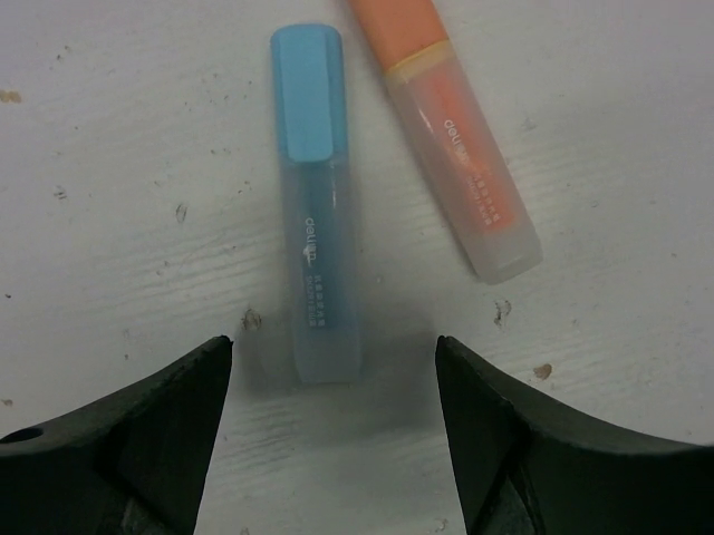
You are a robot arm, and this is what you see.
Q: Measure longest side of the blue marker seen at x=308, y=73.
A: 11.5 cm
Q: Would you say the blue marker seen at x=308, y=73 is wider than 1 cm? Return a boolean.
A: True
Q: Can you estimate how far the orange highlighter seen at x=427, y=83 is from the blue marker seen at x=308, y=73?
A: 3.7 cm
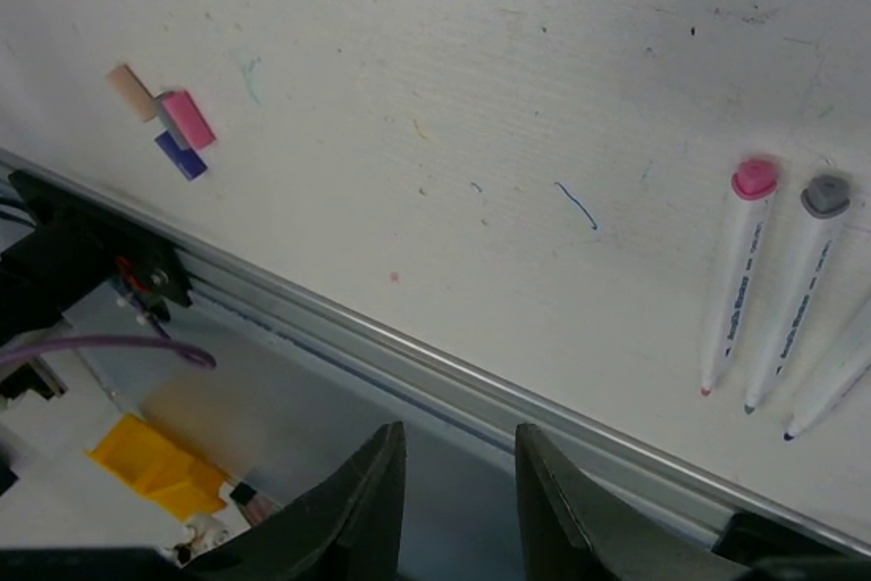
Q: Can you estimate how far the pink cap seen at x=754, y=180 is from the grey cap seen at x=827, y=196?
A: 2.0 cm
